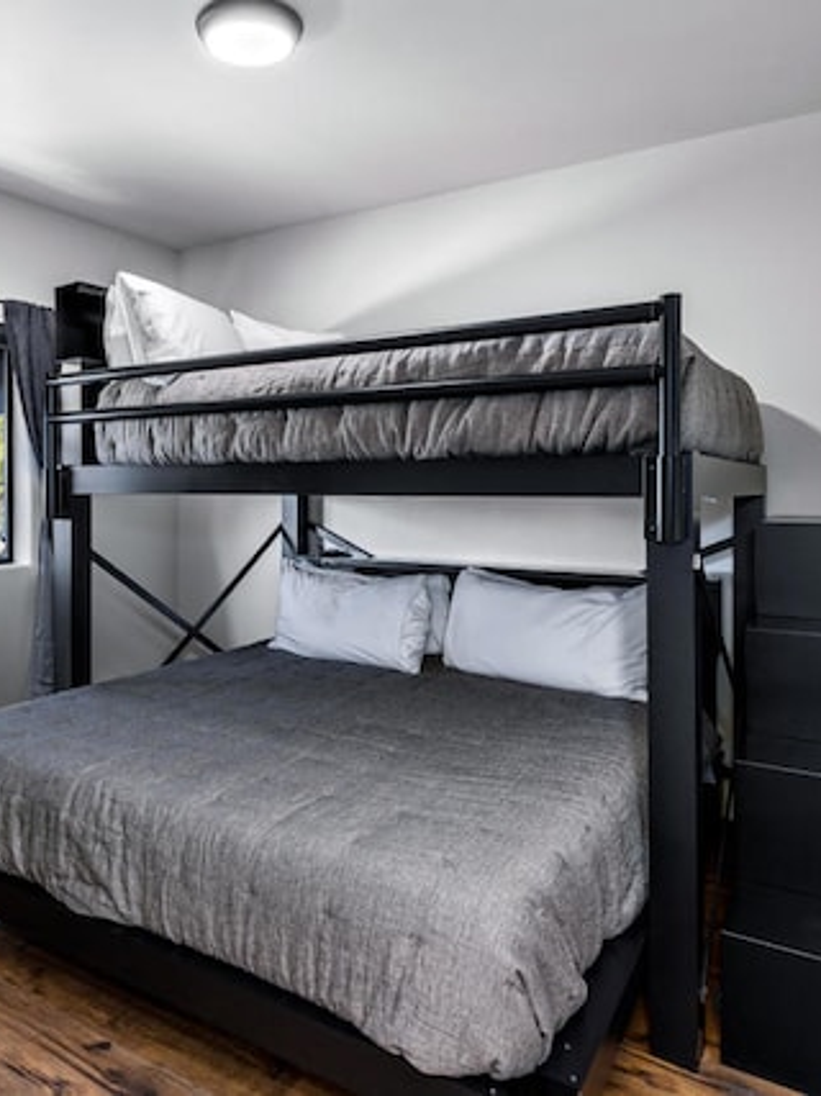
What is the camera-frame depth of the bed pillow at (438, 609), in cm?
316.8
